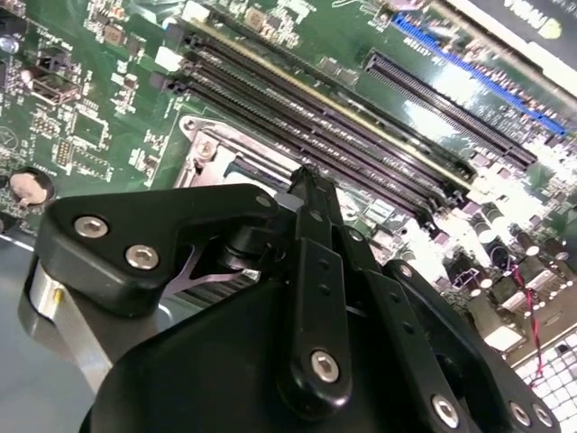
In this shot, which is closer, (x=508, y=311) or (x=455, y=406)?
(x=455, y=406)

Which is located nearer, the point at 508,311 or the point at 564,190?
the point at 564,190

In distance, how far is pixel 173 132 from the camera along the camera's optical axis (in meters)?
0.180

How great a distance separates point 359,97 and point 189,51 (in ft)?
0.253

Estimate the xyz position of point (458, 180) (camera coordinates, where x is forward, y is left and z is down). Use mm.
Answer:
(145, -70, -13)

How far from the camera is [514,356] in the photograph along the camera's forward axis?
195mm

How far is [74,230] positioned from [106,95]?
0.128 meters

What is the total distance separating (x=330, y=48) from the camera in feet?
0.505

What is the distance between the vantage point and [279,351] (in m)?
0.070

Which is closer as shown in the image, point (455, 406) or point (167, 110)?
point (455, 406)

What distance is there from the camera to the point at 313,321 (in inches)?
2.87

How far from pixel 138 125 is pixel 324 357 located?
0.516 ft

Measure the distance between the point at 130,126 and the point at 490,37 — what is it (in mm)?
160

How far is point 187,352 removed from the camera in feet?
0.207

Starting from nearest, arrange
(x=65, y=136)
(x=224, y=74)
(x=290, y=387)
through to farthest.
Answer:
(x=290, y=387) < (x=224, y=74) < (x=65, y=136)

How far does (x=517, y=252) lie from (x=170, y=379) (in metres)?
0.204

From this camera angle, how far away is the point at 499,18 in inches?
3.30

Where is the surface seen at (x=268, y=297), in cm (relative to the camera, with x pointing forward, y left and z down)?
(8.5, 0.5, 2.0)

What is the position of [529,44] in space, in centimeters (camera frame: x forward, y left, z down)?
(8.6, -5.9, -4.1)

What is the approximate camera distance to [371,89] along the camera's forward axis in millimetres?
160

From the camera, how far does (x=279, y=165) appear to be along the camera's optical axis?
0.181 meters

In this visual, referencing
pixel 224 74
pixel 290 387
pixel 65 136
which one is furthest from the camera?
pixel 65 136

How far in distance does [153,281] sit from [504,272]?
0.596 feet
